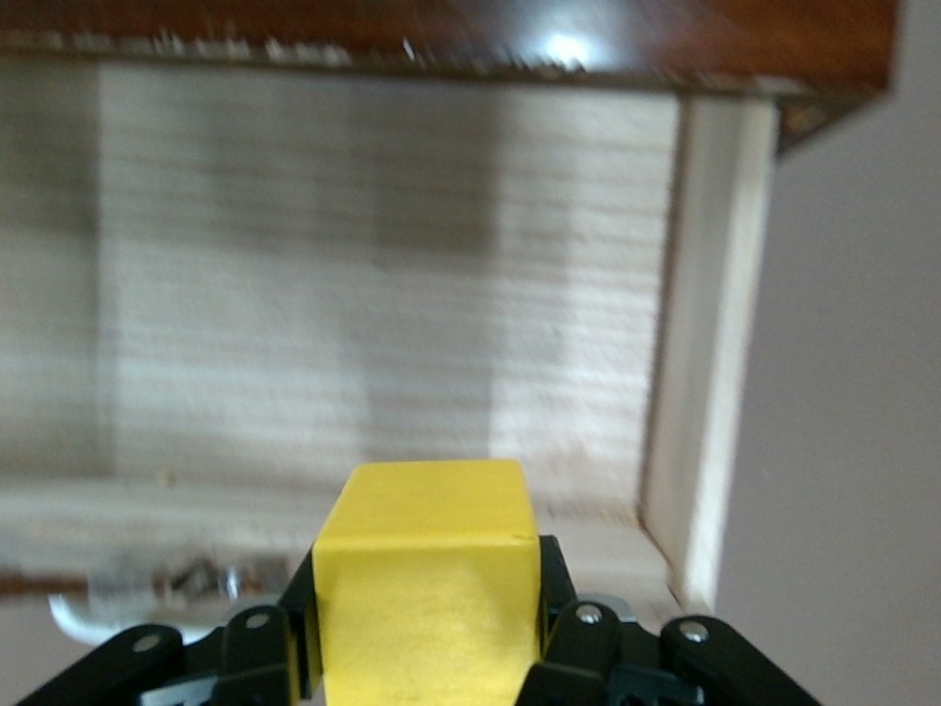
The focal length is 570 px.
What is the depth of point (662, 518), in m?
0.221
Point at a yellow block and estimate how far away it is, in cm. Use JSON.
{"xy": [427, 547], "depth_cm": 12.8}
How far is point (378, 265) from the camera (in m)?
0.236
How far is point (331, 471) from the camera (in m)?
0.244
